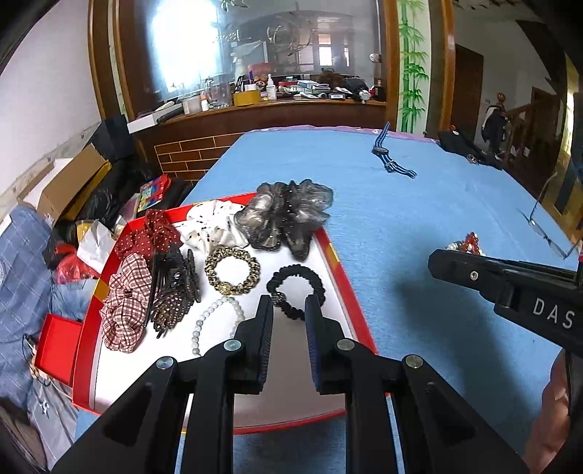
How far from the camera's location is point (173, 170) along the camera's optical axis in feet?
3.290

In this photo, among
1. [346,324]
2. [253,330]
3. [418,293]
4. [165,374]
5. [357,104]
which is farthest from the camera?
[357,104]

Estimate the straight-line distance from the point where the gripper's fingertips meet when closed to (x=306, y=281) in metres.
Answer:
0.086

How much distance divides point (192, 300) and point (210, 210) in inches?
4.44

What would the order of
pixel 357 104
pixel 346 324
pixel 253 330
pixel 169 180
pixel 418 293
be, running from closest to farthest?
pixel 253 330 < pixel 346 324 < pixel 418 293 < pixel 357 104 < pixel 169 180

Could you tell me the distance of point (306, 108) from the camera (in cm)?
71.9

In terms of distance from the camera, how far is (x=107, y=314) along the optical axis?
0.492 ft

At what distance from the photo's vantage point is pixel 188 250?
21.1 cm

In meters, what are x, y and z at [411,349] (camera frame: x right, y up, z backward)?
(0.107, -0.092, -0.161)

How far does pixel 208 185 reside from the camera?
40.2cm

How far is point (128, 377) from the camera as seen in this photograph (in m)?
0.137

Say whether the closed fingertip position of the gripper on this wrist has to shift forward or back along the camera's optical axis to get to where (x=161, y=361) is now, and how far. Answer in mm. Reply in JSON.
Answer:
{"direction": "back", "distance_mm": 66}

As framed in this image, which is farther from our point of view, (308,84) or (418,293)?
(308,84)

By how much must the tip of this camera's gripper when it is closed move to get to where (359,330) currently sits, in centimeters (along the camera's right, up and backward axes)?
(5.6, -3.5, -3.3)

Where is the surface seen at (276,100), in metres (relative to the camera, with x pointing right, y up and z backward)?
(-0.051, 0.556, -0.737)

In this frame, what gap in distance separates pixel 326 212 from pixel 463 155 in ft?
1.945

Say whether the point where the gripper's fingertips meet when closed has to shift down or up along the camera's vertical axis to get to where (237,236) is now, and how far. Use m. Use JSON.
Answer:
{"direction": "up", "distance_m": 0.043}

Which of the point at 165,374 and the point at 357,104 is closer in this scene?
the point at 165,374

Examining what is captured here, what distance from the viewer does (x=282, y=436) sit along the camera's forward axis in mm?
118

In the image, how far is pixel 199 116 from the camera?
759 mm

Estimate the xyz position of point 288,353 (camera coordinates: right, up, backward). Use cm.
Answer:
(-0.1, -8.8, -16.6)

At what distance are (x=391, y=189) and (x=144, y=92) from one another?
1.304 metres

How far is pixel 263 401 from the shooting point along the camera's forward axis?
0.136 meters

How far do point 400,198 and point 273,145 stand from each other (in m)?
0.354

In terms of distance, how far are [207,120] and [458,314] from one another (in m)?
0.982

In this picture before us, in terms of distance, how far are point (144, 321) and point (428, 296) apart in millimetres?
275

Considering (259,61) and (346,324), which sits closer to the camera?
(346,324)
